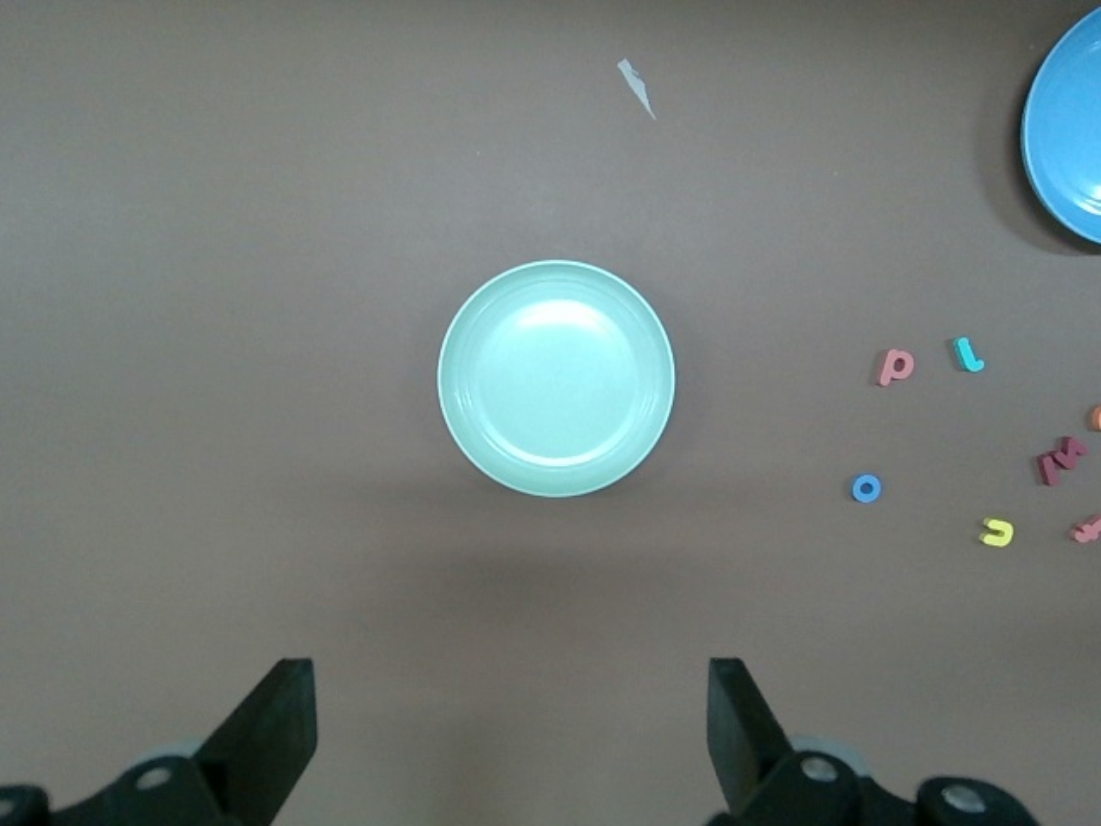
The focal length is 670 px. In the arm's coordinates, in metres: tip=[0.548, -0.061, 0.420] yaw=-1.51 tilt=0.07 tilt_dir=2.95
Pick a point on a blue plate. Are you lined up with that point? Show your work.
Blue plate: pixel (556, 357)
Where the gripper would land: (552, 417)
Offset right in the image ~ 0.004 m
Offset up in the image ~ 0.052 m
Image right, in the arm's axes = (cos(yaw), sin(yaw)) = (cos(-1.51), sin(-1.51)) = (0.061, -0.998)
Image up, in the arm's axes = (-sin(yaw), cos(yaw)) = (0.998, 0.061)
Move = offset right * image right + offset up * image up = 0.004 * (0.061, -0.998) + 0.052 * (0.998, 0.061) = (0.052, -0.001) m
Goal = tip + move = (0.548, -0.061) + (0.052, -0.001) = (0.600, -0.062) m
Distance to move = sqrt(0.052**2 + (-0.001)**2) = 0.052 m
Lined up (within 0.02 m)? 0.052 >= 0.02, so no
